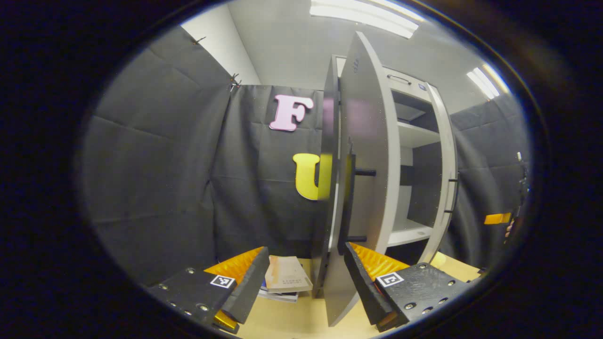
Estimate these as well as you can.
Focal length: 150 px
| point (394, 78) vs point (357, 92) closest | point (357, 92) |
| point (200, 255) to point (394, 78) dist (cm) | 140 |
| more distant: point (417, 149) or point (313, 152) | point (313, 152) |
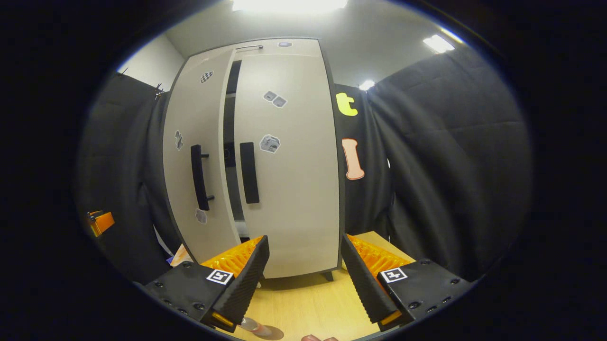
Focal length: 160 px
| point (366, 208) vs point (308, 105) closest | point (308, 105) |
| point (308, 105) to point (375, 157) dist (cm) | 88 |
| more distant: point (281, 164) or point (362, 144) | point (362, 144) |
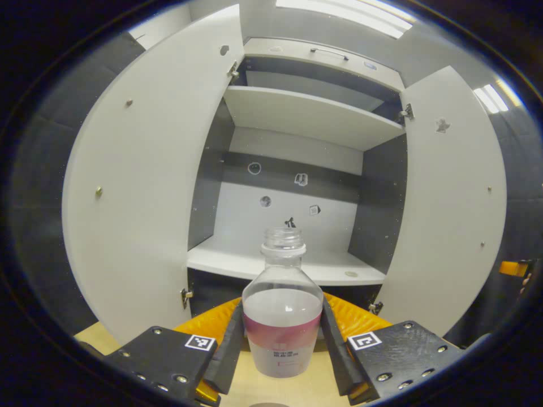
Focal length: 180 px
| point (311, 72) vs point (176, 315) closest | point (176, 315) |
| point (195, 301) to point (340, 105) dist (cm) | 74 |
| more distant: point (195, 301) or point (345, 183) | point (345, 183) |
